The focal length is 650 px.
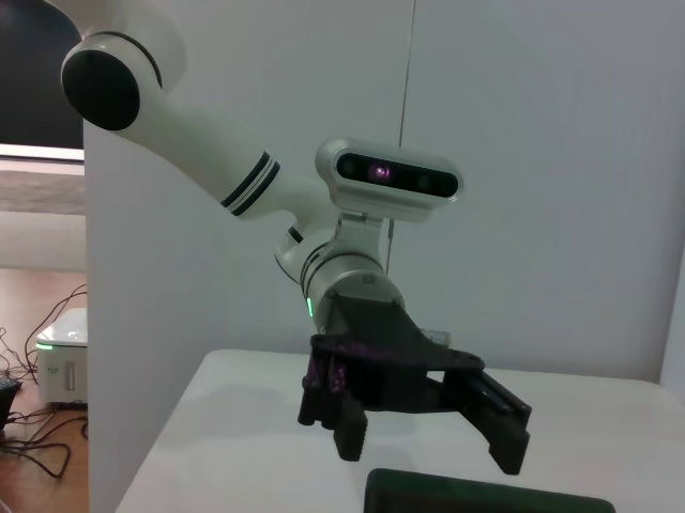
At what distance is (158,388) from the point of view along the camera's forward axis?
87.6 centimetres

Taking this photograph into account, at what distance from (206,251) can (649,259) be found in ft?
1.872

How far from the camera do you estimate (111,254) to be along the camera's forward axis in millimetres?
827

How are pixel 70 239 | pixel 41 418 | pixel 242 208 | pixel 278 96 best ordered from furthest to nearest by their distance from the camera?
1. pixel 70 239
2. pixel 41 418
3. pixel 278 96
4. pixel 242 208

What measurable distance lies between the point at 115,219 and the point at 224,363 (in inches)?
8.94

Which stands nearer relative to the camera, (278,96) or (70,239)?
(278,96)

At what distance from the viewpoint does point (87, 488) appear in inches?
71.94

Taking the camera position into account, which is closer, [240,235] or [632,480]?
[632,480]

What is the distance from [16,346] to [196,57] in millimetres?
2345

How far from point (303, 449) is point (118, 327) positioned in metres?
0.362

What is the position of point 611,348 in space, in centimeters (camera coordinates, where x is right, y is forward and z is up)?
(35.0, 87.3, -12.0)

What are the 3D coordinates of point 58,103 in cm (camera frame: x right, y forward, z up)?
(-209.0, 469.2, 112.3)

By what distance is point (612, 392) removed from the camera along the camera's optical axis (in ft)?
2.673

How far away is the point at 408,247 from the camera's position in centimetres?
83.4

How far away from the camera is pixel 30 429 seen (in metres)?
2.098

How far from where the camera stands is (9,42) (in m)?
4.587

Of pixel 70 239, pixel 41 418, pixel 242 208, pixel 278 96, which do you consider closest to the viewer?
pixel 242 208

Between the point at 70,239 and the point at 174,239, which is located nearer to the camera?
the point at 174,239

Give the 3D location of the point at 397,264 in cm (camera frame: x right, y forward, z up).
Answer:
(6.2, 83.9, -0.7)

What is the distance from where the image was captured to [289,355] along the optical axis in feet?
2.781

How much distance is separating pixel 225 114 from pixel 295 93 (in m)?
0.089

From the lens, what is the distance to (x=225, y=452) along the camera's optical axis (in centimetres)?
59.7

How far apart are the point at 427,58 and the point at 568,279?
337 millimetres
